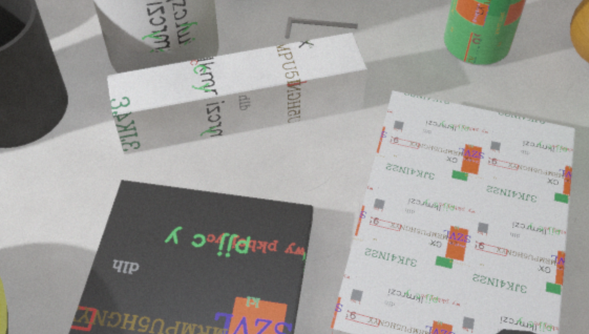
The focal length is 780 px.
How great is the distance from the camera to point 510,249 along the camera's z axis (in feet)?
1.592

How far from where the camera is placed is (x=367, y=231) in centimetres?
49.2

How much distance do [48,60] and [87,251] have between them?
5.38 inches

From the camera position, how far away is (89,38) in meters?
0.630

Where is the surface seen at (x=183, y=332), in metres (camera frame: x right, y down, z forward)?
(-0.066, 0.098, 0.467)

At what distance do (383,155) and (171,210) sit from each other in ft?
0.477

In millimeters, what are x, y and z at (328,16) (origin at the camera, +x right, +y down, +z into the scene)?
(28, -124, 646)

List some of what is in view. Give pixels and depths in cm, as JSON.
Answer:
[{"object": "book", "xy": [456, 236], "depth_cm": 49.0}, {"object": "box", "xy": [237, 92], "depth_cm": 53.9}]

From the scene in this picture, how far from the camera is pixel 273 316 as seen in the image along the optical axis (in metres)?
0.473

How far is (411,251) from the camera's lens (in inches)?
19.05

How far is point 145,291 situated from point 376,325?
0.467ft

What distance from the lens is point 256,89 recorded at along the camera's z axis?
54.1 centimetres

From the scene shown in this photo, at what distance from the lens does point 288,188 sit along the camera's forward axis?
1.799ft

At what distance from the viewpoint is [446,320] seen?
1.502ft

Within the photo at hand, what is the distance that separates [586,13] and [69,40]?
40.0 centimetres
